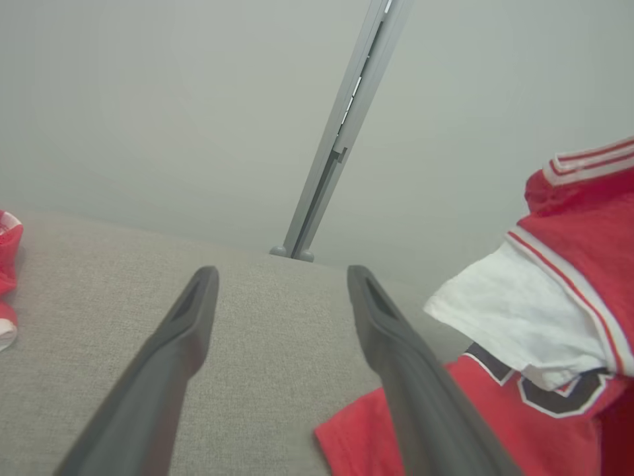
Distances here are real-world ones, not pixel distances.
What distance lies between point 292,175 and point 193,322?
2.108 feet

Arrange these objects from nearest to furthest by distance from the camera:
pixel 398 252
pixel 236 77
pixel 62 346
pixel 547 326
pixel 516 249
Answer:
pixel 62 346, pixel 547 326, pixel 516 249, pixel 236 77, pixel 398 252

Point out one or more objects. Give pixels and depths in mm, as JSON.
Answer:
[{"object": "garment", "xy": [605, 264], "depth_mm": 239}]

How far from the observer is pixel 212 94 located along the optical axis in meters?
0.592

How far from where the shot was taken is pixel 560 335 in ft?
0.767

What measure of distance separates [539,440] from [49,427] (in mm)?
297

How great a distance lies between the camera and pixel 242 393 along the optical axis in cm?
22.4

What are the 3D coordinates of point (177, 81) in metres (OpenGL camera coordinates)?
(-0.249, 0.281, -0.568)

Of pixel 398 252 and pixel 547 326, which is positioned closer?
pixel 547 326

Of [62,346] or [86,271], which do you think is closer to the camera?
[62,346]

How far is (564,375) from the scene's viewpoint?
0.220 m

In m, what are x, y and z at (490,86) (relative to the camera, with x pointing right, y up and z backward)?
(0.363, 0.318, -0.714)

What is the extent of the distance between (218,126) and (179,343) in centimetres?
61.8

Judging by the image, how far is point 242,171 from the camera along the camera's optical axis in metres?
0.670

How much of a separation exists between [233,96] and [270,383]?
536 mm

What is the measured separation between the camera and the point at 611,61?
2.419 ft

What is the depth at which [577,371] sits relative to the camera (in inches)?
8.54

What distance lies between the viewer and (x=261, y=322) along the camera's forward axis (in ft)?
0.987
